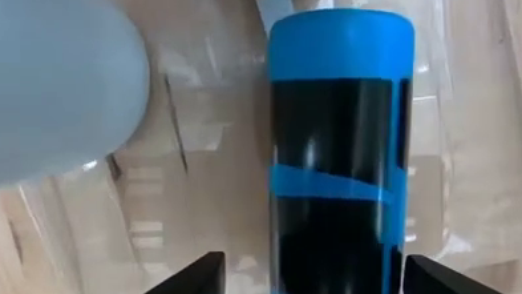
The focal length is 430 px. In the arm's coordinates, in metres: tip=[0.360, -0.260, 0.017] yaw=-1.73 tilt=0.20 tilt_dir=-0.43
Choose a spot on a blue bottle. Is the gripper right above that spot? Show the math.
Blue bottle: at (338, 196)
Spot straight below the gripper: (316, 270)
Offset right in the image ~ 0.002 m
Offset up in the image ~ 0.022 m
Image right, in the arm's axes = (cos(yaw), sin(yaw)) = (cos(-1.73), sin(-1.73)) = (-0.159, -0.987)
Image up, in the arm's axes = (-sin(yaw), cos(yaw)) = (0.987, -0.159)
Move = offset right * image right + offset up * image up = 0.002 * (-0.159, -0.987) + 0.022 * (0.987, -0.159) = (0.021, -0.005) m
Target = tip + move = (0.360, -0.260) + (0.021, -0.005) = (0.381, -0.265) m
Distance to move = sqrt(0.021**2 + (-0.005)**2) = 0.022 m
Lined up (within 0.02 m)? 0.022 >= 0.02, so no
